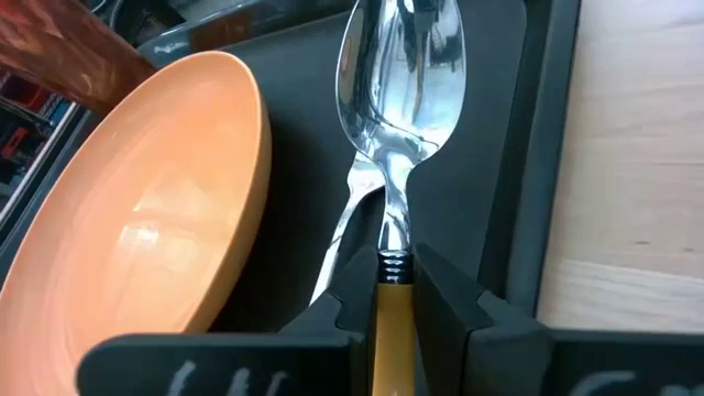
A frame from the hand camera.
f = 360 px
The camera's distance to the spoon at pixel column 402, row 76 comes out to ten centimetres.
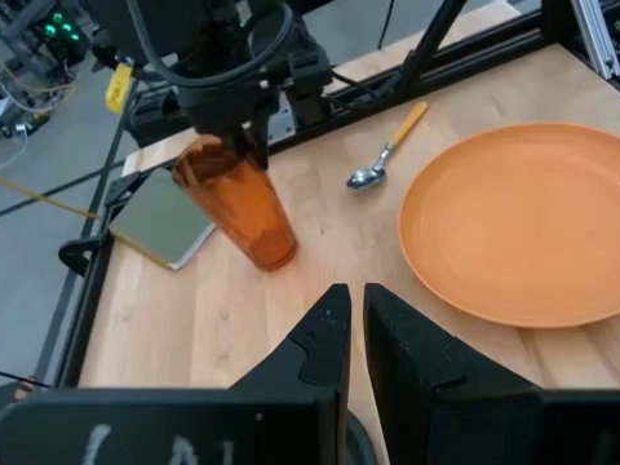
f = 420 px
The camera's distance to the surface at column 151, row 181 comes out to sixty-nine centimetres.
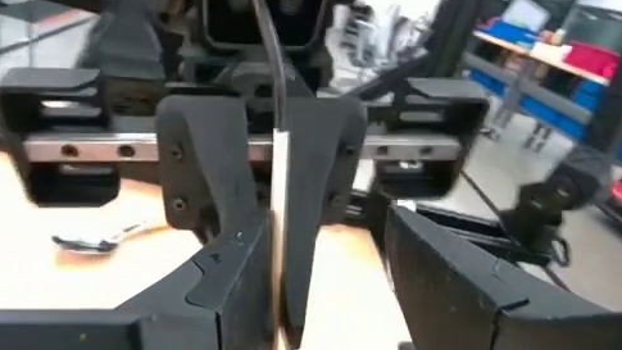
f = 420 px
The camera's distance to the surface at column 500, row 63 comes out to four hundred eight centimetres.
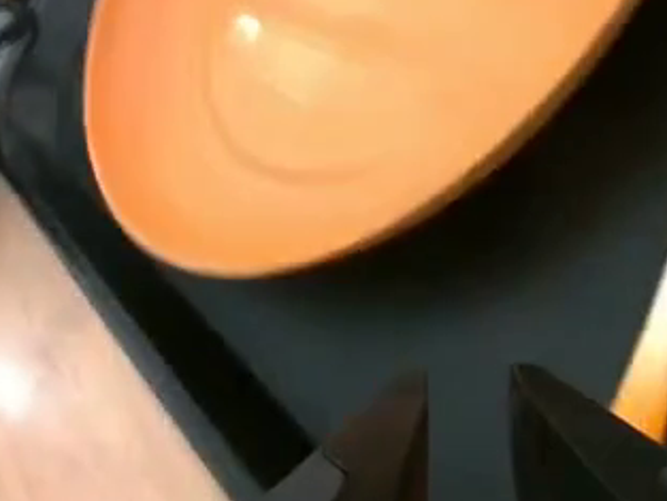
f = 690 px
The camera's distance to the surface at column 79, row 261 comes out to twenty-eight centimetres.
